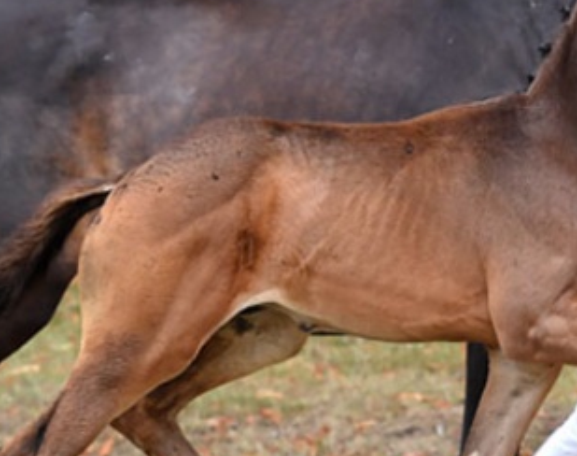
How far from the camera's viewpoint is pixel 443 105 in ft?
38.4

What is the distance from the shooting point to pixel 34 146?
12.2 metres

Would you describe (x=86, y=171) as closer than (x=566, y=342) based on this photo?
No

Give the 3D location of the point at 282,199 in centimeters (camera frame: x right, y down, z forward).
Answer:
(-1, -6, 1040)

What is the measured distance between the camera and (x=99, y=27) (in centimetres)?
1229

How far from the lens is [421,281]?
411 inches

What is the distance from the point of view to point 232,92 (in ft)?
39.4

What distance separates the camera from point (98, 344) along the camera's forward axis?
410 inches

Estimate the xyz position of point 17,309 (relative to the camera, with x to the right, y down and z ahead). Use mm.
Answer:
(-683, 205, 11714)

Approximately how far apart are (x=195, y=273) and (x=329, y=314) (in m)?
0.42

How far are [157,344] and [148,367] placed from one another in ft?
0.22

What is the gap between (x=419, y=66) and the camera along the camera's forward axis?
1182 cm

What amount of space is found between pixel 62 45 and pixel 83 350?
1.90 meters

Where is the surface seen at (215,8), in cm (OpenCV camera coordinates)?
(-19, -58, 1227)

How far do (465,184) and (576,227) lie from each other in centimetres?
30

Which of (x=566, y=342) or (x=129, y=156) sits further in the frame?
(x=129, y=156)

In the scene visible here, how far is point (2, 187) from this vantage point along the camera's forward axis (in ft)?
40.2

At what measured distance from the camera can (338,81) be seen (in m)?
11.9

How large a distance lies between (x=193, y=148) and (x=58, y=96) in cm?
183

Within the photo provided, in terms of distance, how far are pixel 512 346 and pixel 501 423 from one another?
0.52m
